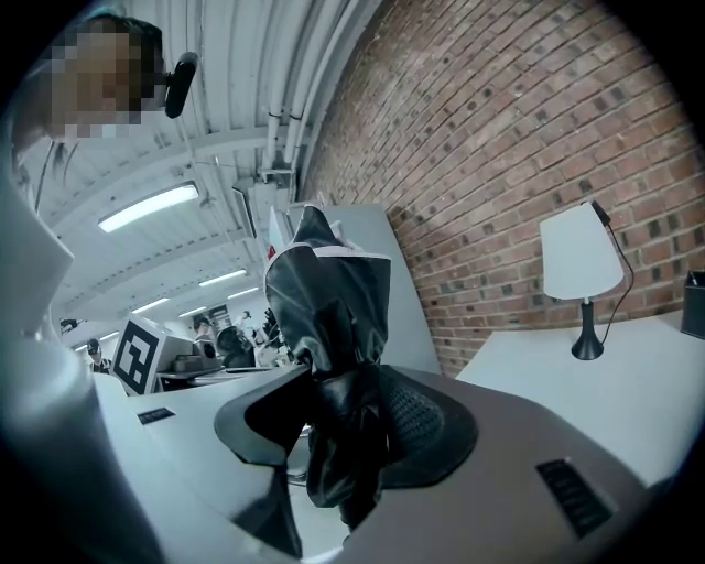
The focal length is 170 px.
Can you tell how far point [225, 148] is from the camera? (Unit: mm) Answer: 1057 millimetres
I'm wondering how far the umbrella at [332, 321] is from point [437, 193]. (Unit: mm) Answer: 760 millimetres
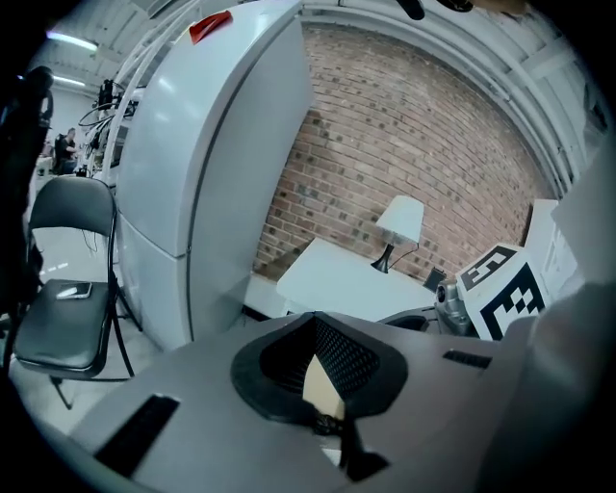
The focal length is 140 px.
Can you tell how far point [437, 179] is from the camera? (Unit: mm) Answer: 664 millimetres
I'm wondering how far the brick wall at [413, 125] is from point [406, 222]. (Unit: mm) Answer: 657 millimetres
